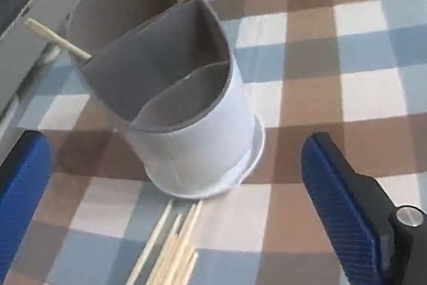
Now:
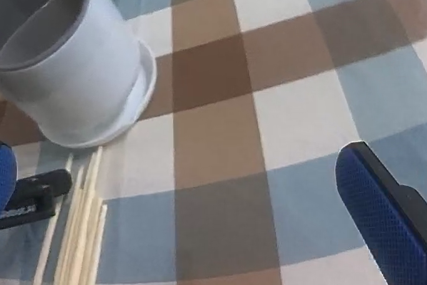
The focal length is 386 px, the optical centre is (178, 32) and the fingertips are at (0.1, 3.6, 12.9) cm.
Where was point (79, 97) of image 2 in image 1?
[198, 161]
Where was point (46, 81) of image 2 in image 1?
[177, 146]
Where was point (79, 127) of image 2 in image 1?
[187, 182]
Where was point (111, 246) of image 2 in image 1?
out of view
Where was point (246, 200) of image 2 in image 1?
[320, 273]
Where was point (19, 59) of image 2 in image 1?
[158, 123]
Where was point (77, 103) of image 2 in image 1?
[194, 164]
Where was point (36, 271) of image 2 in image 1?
out of view
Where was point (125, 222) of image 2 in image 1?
[212, 271]
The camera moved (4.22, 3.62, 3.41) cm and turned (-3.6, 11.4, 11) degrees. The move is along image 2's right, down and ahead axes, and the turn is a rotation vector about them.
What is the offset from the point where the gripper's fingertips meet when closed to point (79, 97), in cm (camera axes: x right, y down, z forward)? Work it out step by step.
Same point in image 1: (198, 161)
Lens distortion: too large to triangulate
Depth by eye ≈ 24.8 cm
Right of the camera ≈ -6.5 cm
Down from the camera ≈ 4.3 cm
From the fingertips = (right, down, depth) − fingertips = (-6.5, 4.3, 24.8) − (0.1, 3.6, 12.9) = (-6.6, 0.7, 11.9) cm
Between the fingers? no
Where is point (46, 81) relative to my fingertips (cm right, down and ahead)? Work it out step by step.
Same point in image 1: (177, 146)
Lens distortion: too large to triangulate
Depth by eye ≈ 22.8 cm
Right of the camera ≈ -8.1 cm
Down from the camera ≈ 3.0 cm
From the fingertips = (right, down, depth) − fingertips = (-8.1, 3.0, 22.8) − (0.1, 3.6, 12.9) = (-8.2, -0.6, 9.9) cm
Between the fingers? no
